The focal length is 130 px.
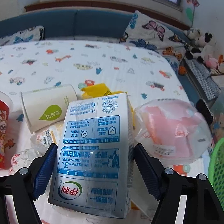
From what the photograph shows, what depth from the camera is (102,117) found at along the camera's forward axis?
111 millimetres

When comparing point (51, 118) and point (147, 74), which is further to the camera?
point (147, 74)

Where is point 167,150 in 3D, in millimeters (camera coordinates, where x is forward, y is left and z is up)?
(174, -85, -58)

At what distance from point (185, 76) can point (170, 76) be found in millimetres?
864

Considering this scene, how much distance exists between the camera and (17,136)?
0.170 metres

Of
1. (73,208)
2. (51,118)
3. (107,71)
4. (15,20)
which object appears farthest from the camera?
(15,20)

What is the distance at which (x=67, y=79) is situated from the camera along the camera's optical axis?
27.4cm

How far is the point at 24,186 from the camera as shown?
51 millimetres

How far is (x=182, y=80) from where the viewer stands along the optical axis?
965 millimetres

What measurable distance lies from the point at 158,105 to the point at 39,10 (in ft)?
4.840

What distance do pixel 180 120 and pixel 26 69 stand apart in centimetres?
37.8

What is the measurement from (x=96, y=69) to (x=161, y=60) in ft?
0.877

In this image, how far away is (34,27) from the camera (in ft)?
2.819

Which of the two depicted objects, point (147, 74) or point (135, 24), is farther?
point (135, 24)

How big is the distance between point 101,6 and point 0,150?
148.3cm

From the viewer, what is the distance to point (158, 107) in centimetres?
20.2

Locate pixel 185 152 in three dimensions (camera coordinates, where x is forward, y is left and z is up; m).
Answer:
(0.154, -0.107, -0.056)

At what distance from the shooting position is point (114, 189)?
77mm

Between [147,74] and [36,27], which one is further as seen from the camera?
[36,27]

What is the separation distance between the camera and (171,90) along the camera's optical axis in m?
0.320

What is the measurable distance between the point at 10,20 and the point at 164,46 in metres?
1.568

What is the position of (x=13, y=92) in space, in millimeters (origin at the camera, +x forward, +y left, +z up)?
(224, 221, 45)

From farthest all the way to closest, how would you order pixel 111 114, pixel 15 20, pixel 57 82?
pixel 15 20 → pixel 57 82 → pixel 111 114
